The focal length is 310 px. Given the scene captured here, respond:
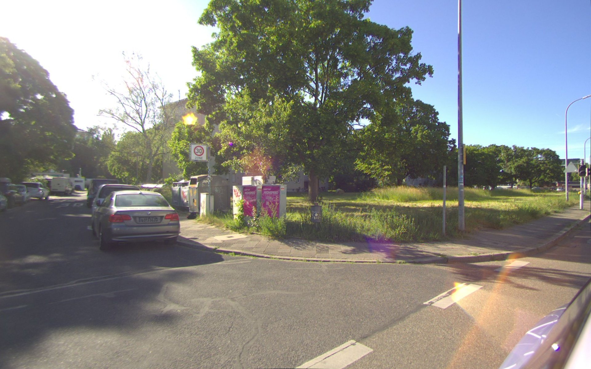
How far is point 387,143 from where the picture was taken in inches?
665

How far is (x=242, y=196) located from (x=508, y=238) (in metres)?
8.00

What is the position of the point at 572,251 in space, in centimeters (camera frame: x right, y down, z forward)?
(687, 166, 747)

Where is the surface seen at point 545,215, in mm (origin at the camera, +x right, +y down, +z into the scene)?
(12627, 1626, 15194)

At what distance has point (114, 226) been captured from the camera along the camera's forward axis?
22.1 feet

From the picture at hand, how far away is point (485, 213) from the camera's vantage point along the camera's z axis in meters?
12.7

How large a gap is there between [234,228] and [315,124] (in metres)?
7.37

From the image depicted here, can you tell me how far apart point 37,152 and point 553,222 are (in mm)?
39726

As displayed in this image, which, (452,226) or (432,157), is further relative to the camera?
(432,157)

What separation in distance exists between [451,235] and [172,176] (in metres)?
37.7

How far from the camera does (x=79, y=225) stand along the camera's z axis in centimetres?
1128

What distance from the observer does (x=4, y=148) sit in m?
28.4

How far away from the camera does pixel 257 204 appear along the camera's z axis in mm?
9635

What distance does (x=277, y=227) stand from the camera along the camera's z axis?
27.7 ft

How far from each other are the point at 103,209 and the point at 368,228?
7182 millimetres

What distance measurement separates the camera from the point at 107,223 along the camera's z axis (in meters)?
6.85

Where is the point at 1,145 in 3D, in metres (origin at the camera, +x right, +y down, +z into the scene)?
(-25.52, -3.01, 26.87)

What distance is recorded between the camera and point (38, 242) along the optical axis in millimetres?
8064

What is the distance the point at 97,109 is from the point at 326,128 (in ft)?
88.7

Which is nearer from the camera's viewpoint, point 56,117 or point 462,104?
point 462,104

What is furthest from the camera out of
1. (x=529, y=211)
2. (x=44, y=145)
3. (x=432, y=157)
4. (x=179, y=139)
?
(x=432, y=157)

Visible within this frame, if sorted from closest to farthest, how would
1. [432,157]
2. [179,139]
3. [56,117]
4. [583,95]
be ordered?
1. [179,139]
2. [583,95]
3. [56,117]
4. [432,157]
